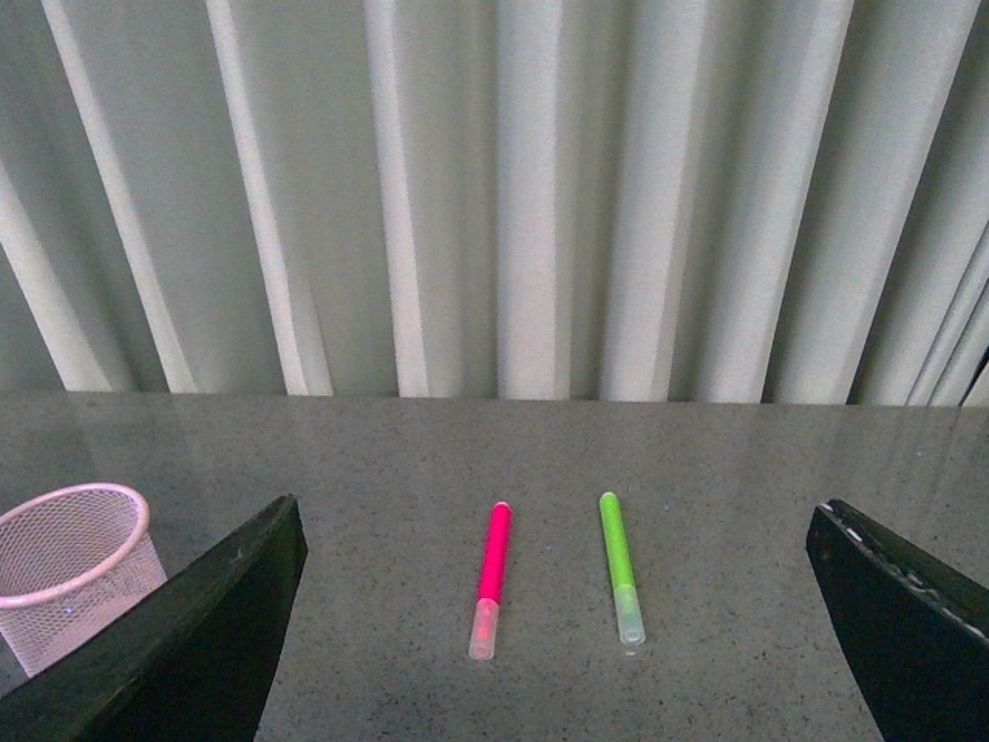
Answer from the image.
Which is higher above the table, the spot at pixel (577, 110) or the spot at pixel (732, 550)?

spot at pixel (577, 110)

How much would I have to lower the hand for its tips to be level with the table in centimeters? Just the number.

26.5

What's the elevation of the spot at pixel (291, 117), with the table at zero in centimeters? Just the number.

27.9

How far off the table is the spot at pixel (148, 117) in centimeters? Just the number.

28.1

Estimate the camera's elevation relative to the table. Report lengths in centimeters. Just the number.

33.3

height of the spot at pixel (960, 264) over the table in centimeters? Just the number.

15.7

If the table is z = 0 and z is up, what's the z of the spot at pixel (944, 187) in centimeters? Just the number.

22.1

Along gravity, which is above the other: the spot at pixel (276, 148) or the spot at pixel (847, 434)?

spot at pixel (276, 148)

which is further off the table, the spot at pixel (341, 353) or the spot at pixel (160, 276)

spot at pixel (160, 276)

